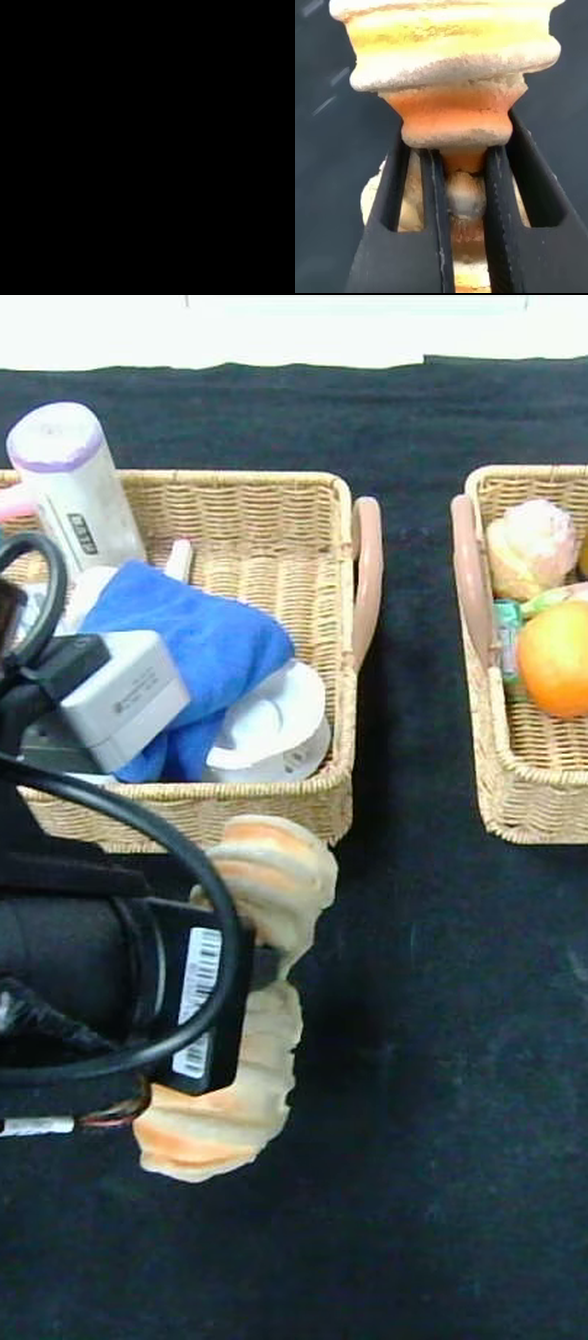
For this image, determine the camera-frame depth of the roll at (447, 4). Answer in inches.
3.0 in
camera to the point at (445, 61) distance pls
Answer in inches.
3.2 in
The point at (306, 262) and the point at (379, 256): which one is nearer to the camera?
the point at (379, 256)
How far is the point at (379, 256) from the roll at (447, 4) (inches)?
2.0 in
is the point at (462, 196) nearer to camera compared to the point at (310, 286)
yes
